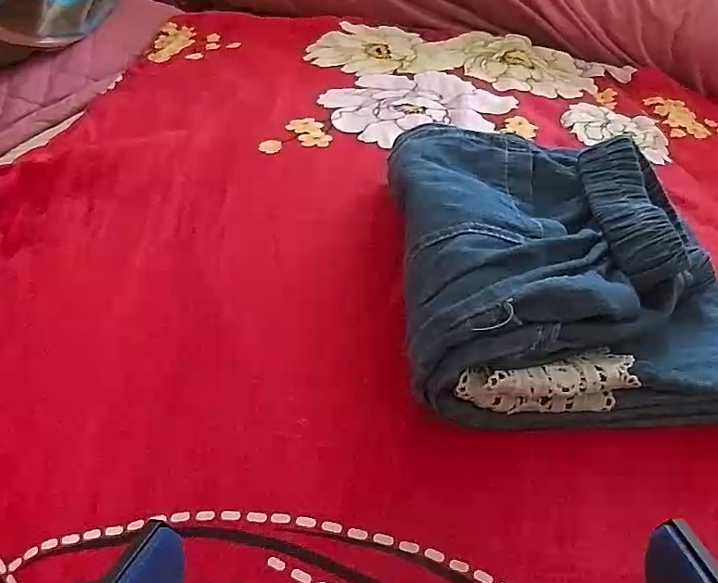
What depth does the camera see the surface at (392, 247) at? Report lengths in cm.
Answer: It's 30.6 centimeters away.
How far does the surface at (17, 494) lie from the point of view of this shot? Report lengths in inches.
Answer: 7.2 inches or so.
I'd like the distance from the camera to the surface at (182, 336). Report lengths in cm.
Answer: The camera is 25.2 centimeters from the surface at (182, 336).
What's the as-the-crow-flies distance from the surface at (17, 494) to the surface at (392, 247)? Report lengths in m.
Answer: Around 0.218 meters, point to point.
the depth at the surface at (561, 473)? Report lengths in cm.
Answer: I'd say 19.7 centimeters.
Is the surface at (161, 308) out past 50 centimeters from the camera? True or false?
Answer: false
